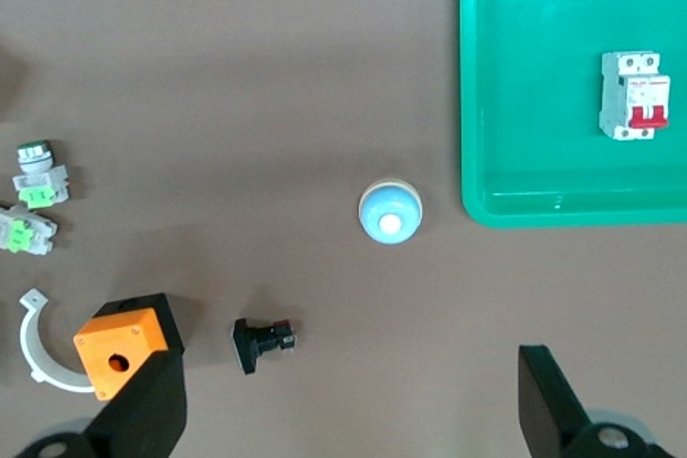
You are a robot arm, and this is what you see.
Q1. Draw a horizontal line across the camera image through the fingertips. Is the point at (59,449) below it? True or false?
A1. true

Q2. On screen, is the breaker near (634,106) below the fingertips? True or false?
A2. false

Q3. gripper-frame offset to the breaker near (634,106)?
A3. 22.4 centimetres right, then 6.1 centimetres up, then 32.5 centimetres forward

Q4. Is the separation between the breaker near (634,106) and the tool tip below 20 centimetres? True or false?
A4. false

